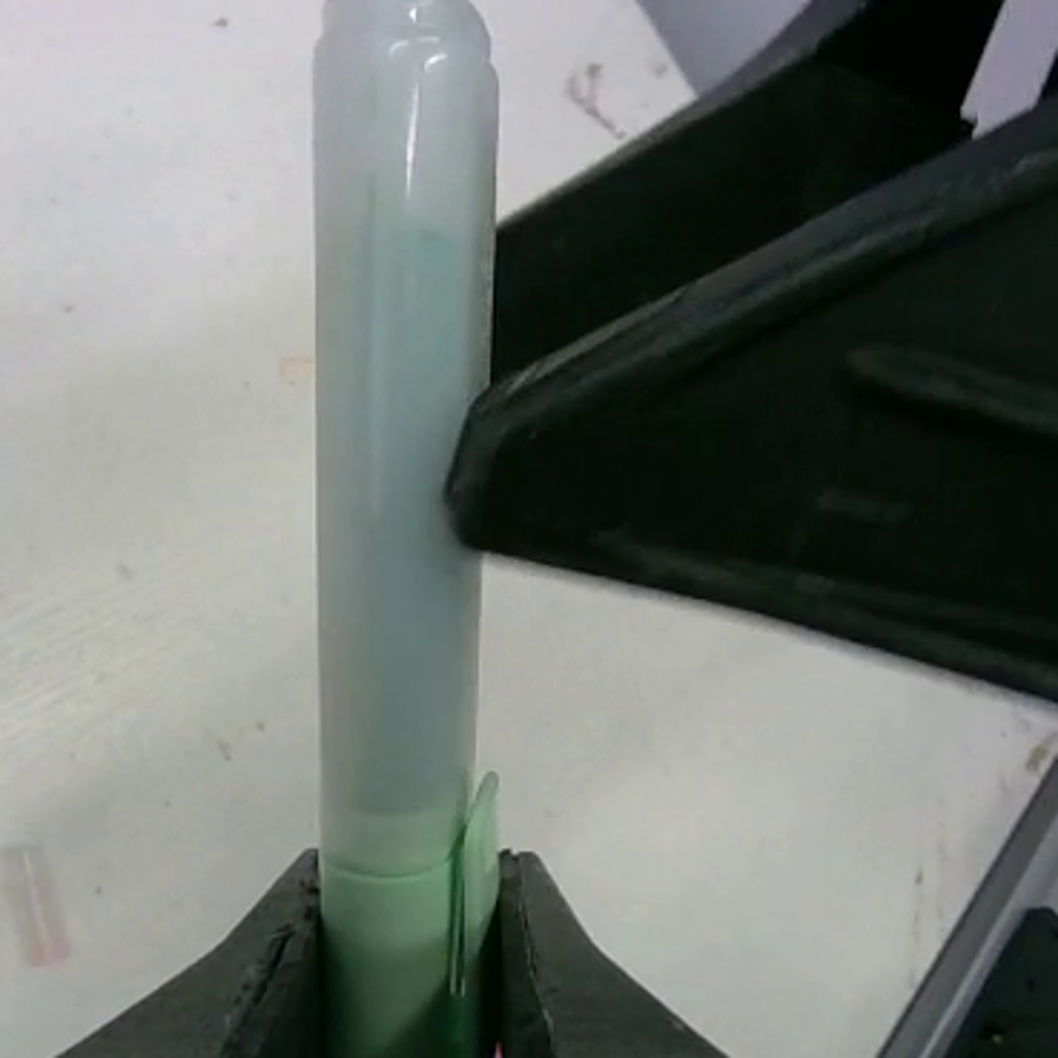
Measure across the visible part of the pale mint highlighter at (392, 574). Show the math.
True size ≈ 1.5 cm
Edges: (319, 574), (480, 574)
Size in the image = 480 - 319 = 161 px
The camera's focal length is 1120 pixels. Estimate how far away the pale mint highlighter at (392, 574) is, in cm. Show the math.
Distance from the camera = focal length * true size / size in the image = 1120 * 1.5 / 161 = 10.4 cm
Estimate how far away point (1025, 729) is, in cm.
62.5
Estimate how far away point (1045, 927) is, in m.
0.556
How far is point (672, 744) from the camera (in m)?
0.467
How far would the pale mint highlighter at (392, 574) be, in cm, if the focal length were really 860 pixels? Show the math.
Distance from the camera = focal length * true size / size in the image = 860 * 1.5 / 161 = 8.0 cm
